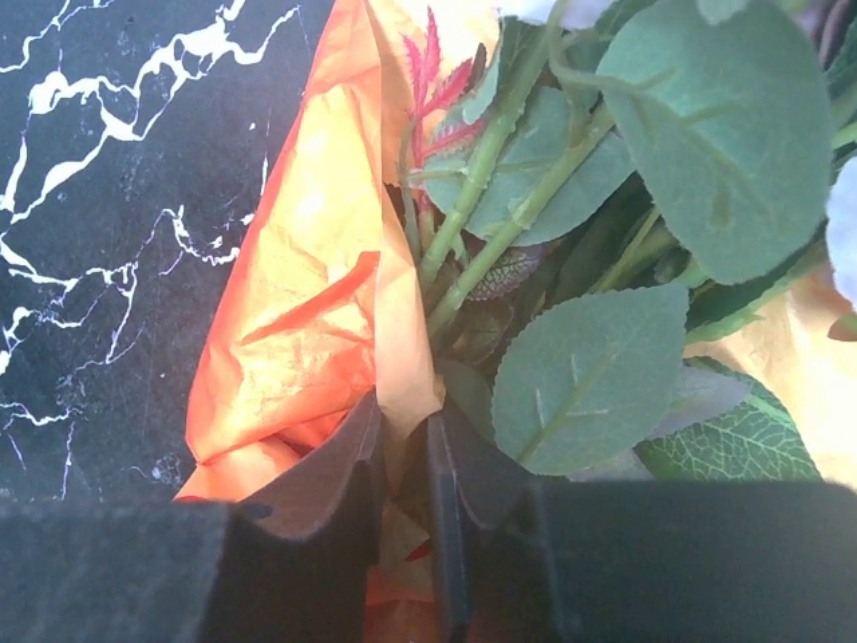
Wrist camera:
If this photo were flipped top-to-bottom, on which side would the green leaf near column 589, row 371 appear, right or left?
=> right
Suppose the image is mirrored so that its top and bottom trade places. Is the green leaf then on the right or left side?
=> right
